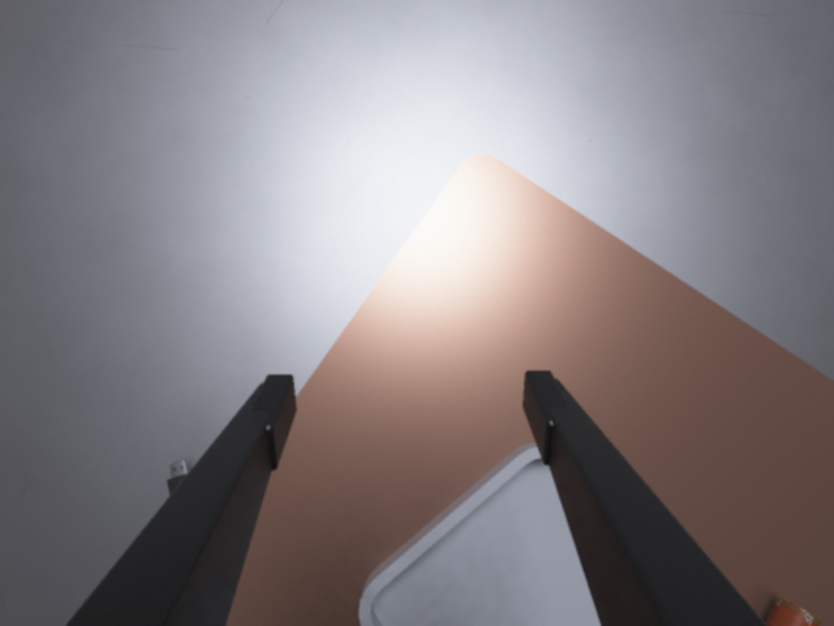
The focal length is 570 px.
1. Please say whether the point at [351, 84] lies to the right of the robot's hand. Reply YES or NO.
NO
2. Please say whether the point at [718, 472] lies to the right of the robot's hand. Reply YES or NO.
YES
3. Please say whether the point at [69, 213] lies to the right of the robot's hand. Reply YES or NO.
NO
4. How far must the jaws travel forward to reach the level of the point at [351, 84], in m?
about 0.225 m
